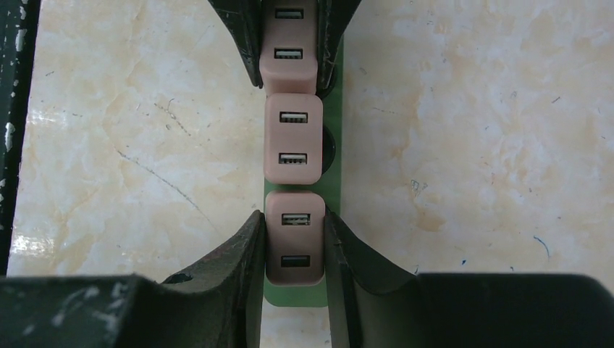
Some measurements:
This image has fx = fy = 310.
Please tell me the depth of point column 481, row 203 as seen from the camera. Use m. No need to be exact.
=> Its depth is about 0.22m.
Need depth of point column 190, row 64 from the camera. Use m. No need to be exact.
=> Depth: 0.21m.
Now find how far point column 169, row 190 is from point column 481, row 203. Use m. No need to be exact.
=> They're about 0.21m apart.
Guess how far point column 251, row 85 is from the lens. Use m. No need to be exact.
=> The camera is 0.21m from point column 251, row 85.
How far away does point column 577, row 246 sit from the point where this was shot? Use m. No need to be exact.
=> The depth is 0.22m.
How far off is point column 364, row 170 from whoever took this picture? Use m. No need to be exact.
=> Approximately 0.21m.
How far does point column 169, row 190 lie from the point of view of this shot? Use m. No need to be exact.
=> 0.21m or so.
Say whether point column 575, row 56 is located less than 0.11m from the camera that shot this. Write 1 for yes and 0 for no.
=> 0
